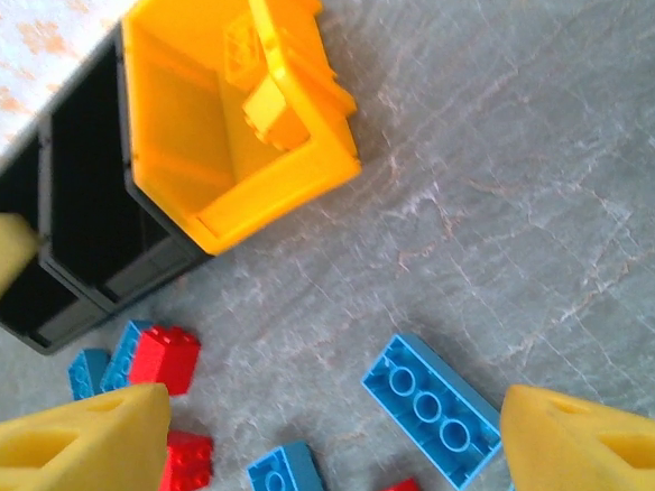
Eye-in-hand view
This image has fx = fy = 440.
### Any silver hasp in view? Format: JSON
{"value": false}

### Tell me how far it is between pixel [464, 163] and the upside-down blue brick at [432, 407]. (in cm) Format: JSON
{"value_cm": 12.2}

